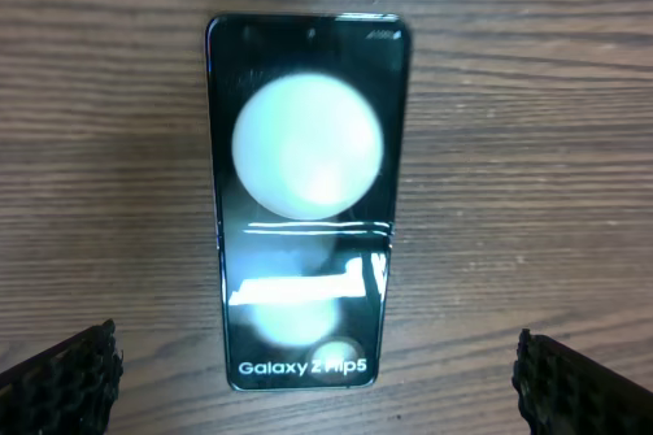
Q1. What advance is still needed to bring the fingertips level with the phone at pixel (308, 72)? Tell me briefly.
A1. 79 millimeters or so.

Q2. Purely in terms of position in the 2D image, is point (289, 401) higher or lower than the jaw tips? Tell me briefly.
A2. Point (289, 401) is lower in the 2D image.

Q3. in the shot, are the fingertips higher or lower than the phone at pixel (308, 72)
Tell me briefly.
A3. The fingertips are lower in the shot.

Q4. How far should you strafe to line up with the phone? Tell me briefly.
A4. 4 millimeters to the left, approximately.

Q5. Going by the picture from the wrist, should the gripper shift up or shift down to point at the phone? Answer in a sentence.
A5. Shift up.

